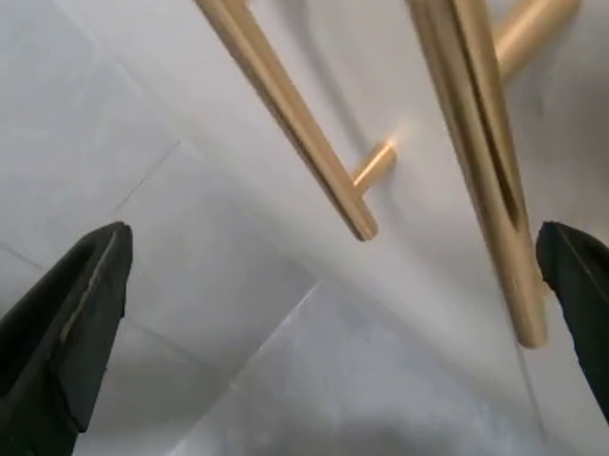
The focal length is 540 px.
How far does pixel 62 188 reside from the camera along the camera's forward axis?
526mm

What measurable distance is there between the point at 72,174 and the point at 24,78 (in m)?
0.101

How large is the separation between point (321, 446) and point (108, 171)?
0.476 m

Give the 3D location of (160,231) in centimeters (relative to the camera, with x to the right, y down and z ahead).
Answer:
(-16.6, 0.4, 62.3)

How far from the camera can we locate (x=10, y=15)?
43.2cm

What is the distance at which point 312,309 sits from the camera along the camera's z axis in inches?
33.48

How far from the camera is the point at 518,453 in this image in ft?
2.051

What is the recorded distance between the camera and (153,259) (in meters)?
0.638

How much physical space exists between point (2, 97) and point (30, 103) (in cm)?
2.3

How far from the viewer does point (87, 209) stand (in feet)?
1.817

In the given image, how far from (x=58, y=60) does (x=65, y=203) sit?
0.460 feet

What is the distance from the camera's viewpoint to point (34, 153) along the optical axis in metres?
0.493

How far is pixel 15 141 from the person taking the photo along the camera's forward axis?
0.480 meters

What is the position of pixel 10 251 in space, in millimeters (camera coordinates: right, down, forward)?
(-289, 23, 527)

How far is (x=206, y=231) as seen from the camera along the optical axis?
26.15 inches

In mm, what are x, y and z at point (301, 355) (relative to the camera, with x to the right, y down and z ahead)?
(-5, 198, 830)
